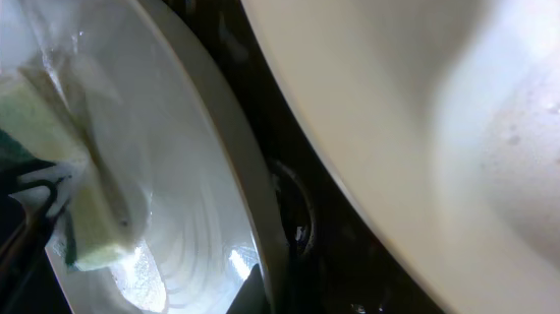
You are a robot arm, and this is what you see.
Q: Of the two, point 265,157 and point 82,45, which one is farther back?
A: point 82,45
Q: closest to cam between point 126,159 and point 246,265?
A: point 246,265
Q: Is point 153,185 nearer the camera than point 236,110, or is it the reverse?
A: point 236,110
